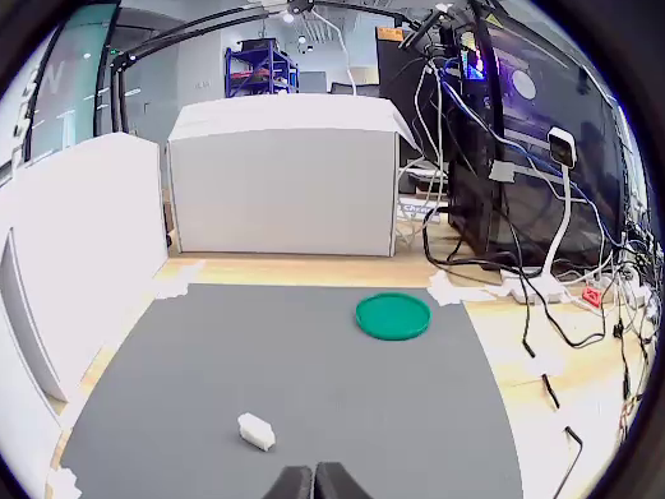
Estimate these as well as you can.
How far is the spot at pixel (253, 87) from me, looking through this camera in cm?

Approximately 362.7 centimetres.

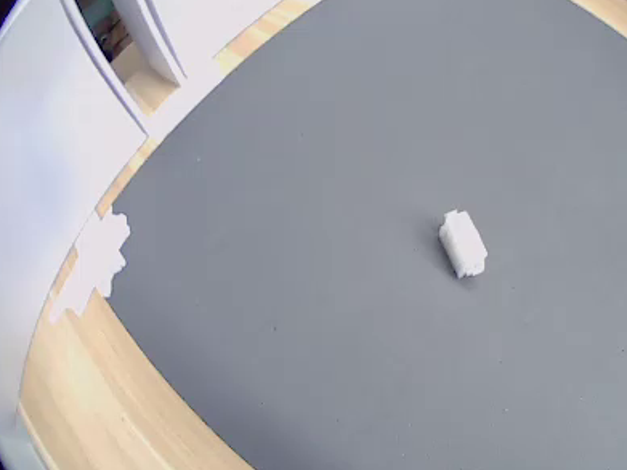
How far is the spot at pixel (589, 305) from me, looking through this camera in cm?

Approximately 19.2 centimetres.

